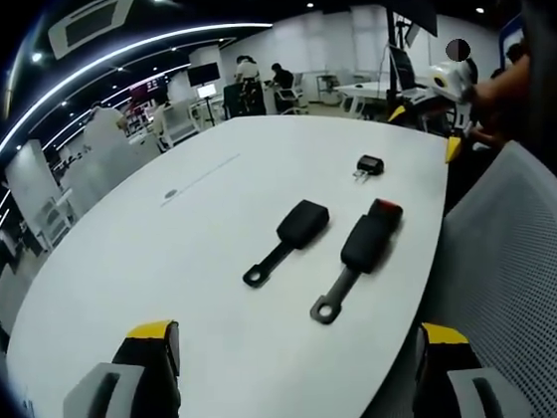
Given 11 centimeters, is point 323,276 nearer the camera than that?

nope

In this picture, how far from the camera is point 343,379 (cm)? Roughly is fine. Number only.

15

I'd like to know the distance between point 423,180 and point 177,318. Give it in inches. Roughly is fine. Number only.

20

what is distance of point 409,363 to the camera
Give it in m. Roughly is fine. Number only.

0.14

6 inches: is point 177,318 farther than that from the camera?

yep

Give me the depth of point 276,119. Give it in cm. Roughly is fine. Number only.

87

